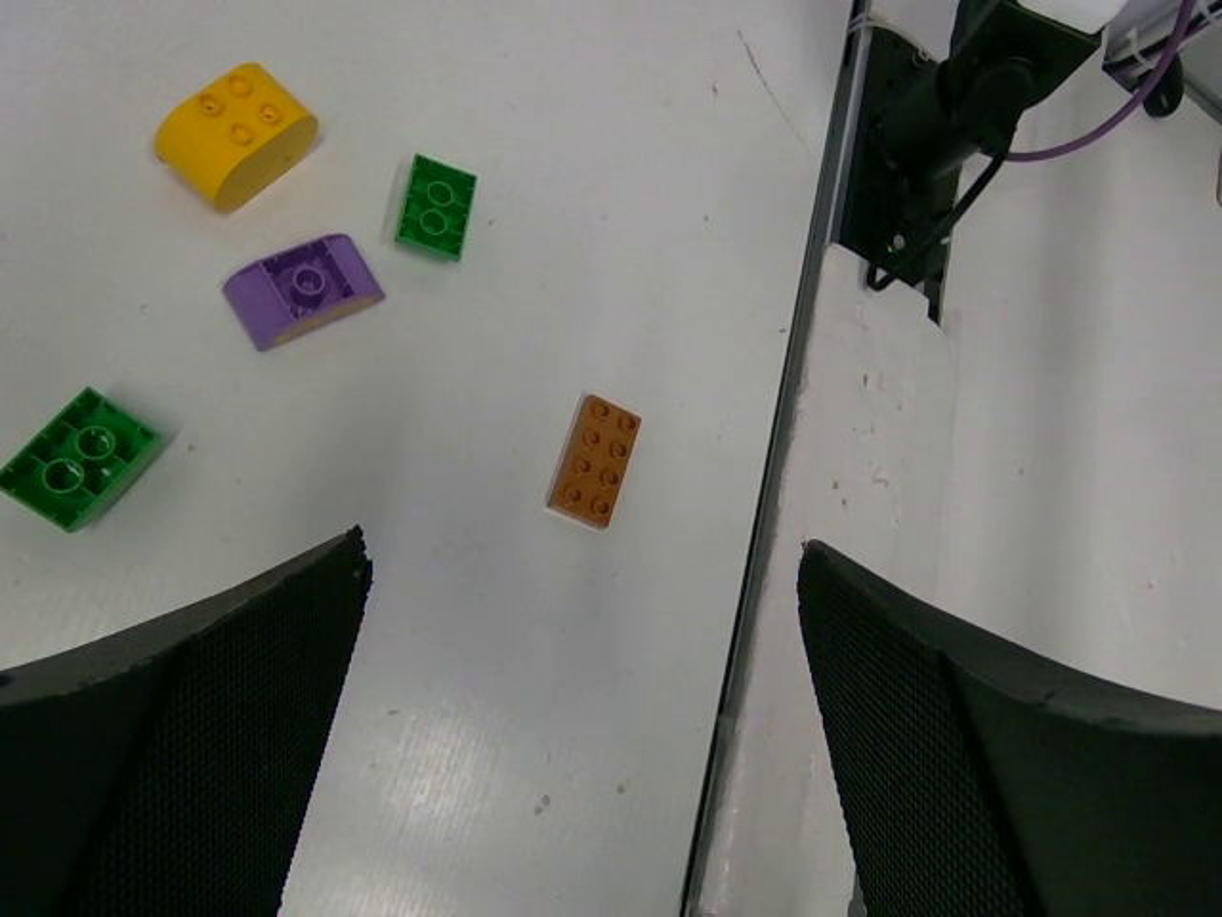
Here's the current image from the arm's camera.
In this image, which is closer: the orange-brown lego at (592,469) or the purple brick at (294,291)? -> the purple brick
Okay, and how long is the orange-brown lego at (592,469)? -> about 6 centimetres
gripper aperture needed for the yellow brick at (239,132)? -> about 6 centimetres
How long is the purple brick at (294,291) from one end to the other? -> about 6 centimetres
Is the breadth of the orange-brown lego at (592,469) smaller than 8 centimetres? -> yes
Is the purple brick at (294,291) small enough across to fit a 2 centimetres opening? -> no
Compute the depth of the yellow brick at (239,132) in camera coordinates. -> about 31 centimetres
